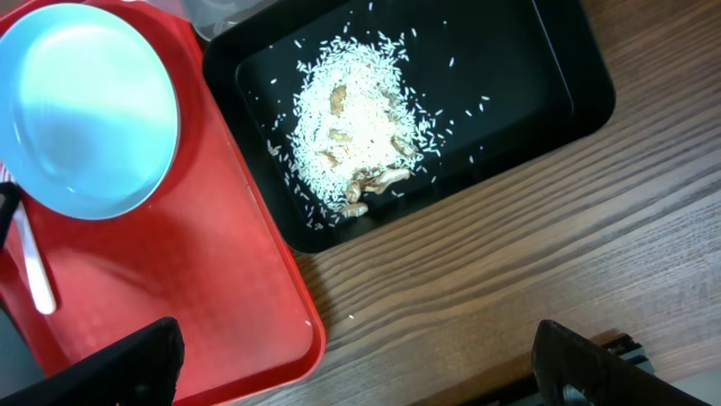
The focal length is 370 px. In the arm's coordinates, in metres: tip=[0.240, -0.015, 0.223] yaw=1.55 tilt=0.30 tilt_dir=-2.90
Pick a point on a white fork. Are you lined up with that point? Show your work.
White fork: at (41, 292)
Going straight down, the gripper lands at: (379, 205)
Gap right in the picture ≈ -0.344 m
Gap up in the picture ≈ -0.096 m
Picture right, in the arm's axes = (cos(yaw), sin(yaw)) = (cos(1.55), sin(1.55)) = (0.021, 1.000)
Picture up, in the arm's axes = (-sin(yaw), cos(yaw)) = (-1.000, 0.021)
Move = gap right × picture right + gap up × picture up = -0.344 × (0.021, 1.000) + (-0.096) × (-1.000, 0.021) = (0.089, -0.346) m
Goal = tip + move = (0.240, -0.015) + (0.089, -0.346) = (0.329, -0.361) m
Distance to move = √(0.089² + (-0.346)²) = 0.357 m
Lined up (within 0.02 m)? 0.357 ≥ 0.02, so no
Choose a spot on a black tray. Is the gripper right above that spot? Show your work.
Black tray: at (519, 43)
Going straight down, the gripper lands at: (379, 205)
Gap right in the picture ≈ 0.110 m
Gap up in the picture ≈ 0.132 m
Picture right, in the arm's axes = (cos(yaw), sin(yaw)) = (cos(1.55), sin(1.55)) = (0.021, 1.000)
Picture up, in the arm's axes = (-sin(yaw), cos(yaw)) = (-1.000, 0.021)
Move = gap right × picture right + gap up × picture up = 0.110 × (0.021, 1.000) + 0.132 × (-1.000, 0.021) = (-0.130, 0.113) m
Goal = tip + move = (0.240, -0.015) + (-0.130, 0.113) = (0.110, 0.098) m
Distance to move = √((-0.130)² + 0.113²) = 0.172 m
Lined up (within 0.02 m)? 0.172 ≥ 0.02, so no
